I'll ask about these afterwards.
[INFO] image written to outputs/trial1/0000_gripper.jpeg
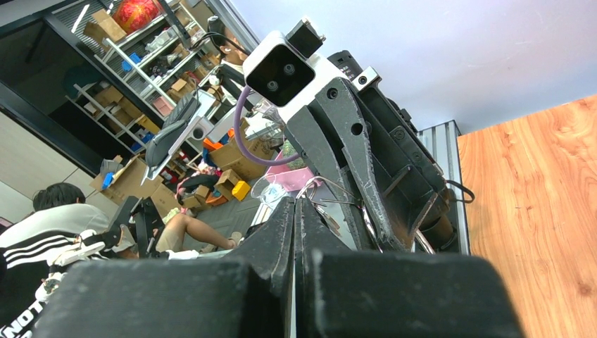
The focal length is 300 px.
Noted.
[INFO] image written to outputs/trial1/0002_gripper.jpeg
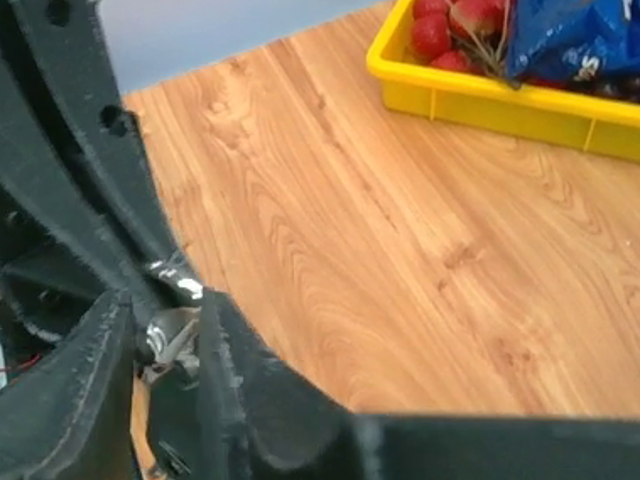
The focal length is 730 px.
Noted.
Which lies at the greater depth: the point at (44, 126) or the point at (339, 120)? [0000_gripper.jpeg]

The point at (44, 126)

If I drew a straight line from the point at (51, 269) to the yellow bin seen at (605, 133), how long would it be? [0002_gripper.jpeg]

0.522 metres

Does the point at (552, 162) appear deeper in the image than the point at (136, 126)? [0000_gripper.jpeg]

Nope

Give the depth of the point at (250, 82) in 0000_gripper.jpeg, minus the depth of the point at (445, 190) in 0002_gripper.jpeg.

-0.416 metres

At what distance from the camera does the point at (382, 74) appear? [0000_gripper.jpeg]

0.673 metres

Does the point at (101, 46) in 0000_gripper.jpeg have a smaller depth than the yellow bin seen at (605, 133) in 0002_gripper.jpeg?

Nope

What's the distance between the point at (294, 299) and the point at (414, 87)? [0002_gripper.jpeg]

0.217 metres

